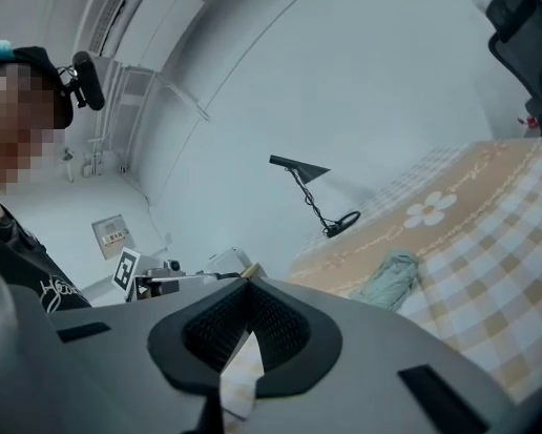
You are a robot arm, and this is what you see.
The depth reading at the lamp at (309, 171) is 781 mm.
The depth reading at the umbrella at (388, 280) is 262 mm.
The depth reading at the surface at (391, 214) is 557 mm.
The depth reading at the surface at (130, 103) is 1278 mm.
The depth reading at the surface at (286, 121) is 1003 mm.
